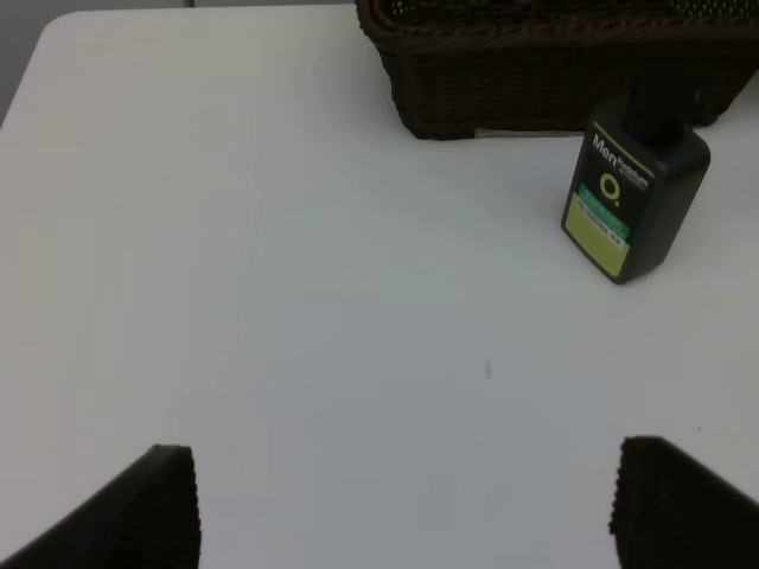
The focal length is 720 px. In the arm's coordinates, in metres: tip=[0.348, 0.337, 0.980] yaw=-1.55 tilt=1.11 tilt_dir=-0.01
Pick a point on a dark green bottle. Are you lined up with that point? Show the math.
Dark green bottle: at (635, 191)
Spot straight below the gripper: below the picture
Error right in the picture: about 0.138 m
Error up in the picture: about 0.226 m
Picture right, in the arm's axes = (cos(yaw), sin(yaw)) = (cos(-1.55), sin(-1.55)) = (0.021, -1.000)
Picture up, in the arm's axes = (-sin(yaw), cos(yaw)) = (1.000, 0.021)
Move = error right * picture right + error up * picture up = 0.138 * (0.021, -1.000) + 0.226 * (1.000, 0.021) = (0.229, -0.133) m
Target = tip + move = (0.348, 0.337) + (0.229, -0.133) = (0.577, 0.204) m
Length of the move = sqrt(0.229^2 + (-0.133)^2) = 0.265 m
Lined up (within 0.02 m)? 0.265 >= 0.02, so no
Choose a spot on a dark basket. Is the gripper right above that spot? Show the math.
Dark basket: at (557, 71)
Spot straight below the gripper: below the picture
Error right in the picture: about 0.119 m
Error up in the picture: about 0.350 m
Picture right, in the arm's axes = (cos(yaw), sin(yaw)) = (cos(-1.55), sin(-1.55)) = (0.021, -1.000)
Picture up, in the arm's axes = (-sin(yaw), cos(yaw)) = (1.000, 0.021)
Move = error right * picture right + error up * picture up = 0.119 * (0.021, -1.000) + 0.350 * (1.000, 0.021) = (0.352, -0.112) m
Target = tip + move = (0.348, 0.337) + (0.352, -0.112) = (0.700, 0.225) m
Length of the move = sqrt(0.352^2 + (-0.112)^2) = 0.369 m
Lined up (within 0.02 m)? 0.369 >= 0.02, so no
